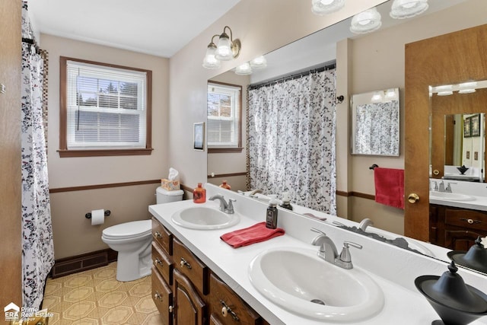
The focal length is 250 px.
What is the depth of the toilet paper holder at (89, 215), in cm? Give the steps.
Opposite edges: (84, 216), (111, 212)
Real span ≈ 29.1 cm
Span in pixels = √((111 − 84)² + (216 − 212)²) = 27 px
Depth = focal length × real span / span in pixels = 250 × 29.1 / 27 = 269.4 cm
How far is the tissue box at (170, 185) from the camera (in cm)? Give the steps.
Opposite edges: (160, 184), (180, 184)
Real span ≈ 22.6 cm
Span in pixels = 180 − 160 = 20 px
Depth = focal length × real span / span in pixels = 250 × 22.6 / 20 = 282.5 cm
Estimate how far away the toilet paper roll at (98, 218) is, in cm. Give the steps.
Opposite edges: (97, 209), (97, 225)
Real span ≈ 17.0 cm
Span in pixels = 225 − 209 = 16 px
Depth = focal length × real span / span in pixels = 250 × 17.0 / 16 = 265.6 cm
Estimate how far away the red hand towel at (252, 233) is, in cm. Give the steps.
Opposite edges: (228, 245), (281, 228)
Real span ≈ 30.2 cm
Span in pixels = √((281 − 228)² + (245 − 228)²) = 56 px
Depth = focal length × real span / span in pixels = 250 × 30.2 / 56 = 134.8 cm
